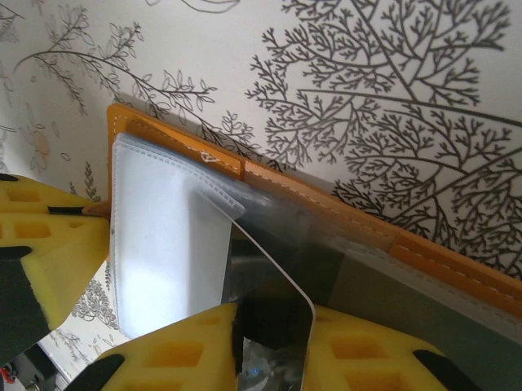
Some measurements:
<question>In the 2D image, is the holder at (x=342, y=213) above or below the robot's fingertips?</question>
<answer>above</answer>
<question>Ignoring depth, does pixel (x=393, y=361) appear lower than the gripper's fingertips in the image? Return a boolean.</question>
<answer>true</answer>
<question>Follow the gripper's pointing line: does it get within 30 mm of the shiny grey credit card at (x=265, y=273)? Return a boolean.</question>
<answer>true</answer>
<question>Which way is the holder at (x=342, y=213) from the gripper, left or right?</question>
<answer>right</answer>
